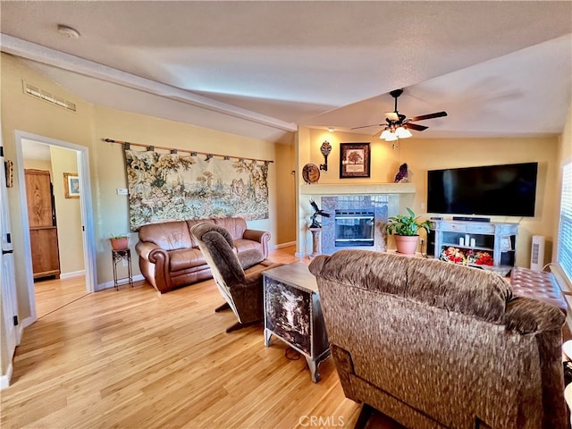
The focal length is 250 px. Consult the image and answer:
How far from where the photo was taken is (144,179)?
3.97 m

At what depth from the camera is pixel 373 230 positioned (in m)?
5.53

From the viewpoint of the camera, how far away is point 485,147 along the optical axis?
177 inches

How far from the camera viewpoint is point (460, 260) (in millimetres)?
4438

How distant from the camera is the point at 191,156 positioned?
4508 millimetres

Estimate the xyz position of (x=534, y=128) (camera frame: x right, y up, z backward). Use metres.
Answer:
(3.68, 1.28, -3.67)

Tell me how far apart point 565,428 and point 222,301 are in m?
2.92

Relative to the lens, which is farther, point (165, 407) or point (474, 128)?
point (474, 128)

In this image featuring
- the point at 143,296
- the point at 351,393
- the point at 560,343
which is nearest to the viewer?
the point at 560,343

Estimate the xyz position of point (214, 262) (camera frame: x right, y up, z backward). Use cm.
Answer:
(-61, -41, -211)

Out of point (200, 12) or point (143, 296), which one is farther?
point (143, 296)

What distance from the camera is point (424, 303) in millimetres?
897

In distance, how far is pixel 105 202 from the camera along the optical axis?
143 inches

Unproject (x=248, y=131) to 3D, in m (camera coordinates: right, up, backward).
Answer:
(-0.80, 1.74, -5.20)

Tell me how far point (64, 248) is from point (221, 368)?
12.3 feet

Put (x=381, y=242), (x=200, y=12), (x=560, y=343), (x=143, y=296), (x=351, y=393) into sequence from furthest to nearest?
(x=381, y=242) > (x=143, y=296) > (x=200, y=12) > (x=351, y=393) > (x=560, y=343)

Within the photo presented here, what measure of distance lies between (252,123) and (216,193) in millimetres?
1546

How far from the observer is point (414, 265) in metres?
0.92

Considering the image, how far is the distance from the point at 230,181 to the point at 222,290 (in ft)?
10.3

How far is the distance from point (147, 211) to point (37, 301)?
5.58ft

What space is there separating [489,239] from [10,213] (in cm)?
671

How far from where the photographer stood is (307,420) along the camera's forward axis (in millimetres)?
1479

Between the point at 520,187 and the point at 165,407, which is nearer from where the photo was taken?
the point at 165,407
